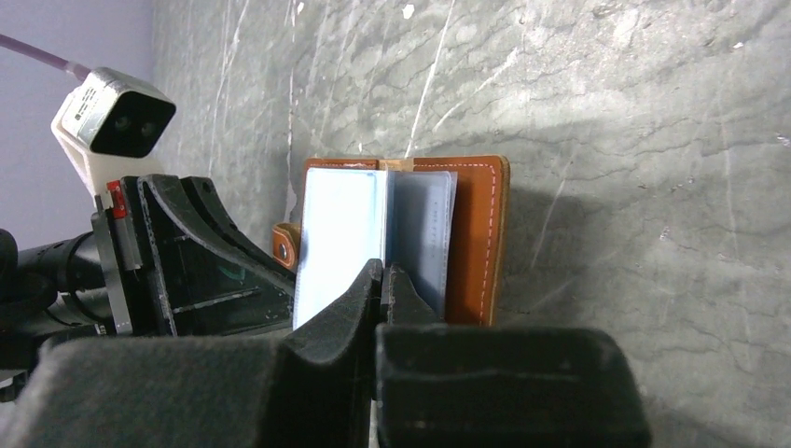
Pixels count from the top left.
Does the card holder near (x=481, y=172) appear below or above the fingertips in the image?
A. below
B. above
B
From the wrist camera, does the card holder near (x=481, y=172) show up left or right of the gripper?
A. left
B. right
B
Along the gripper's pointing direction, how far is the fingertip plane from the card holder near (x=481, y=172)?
1.4 cm
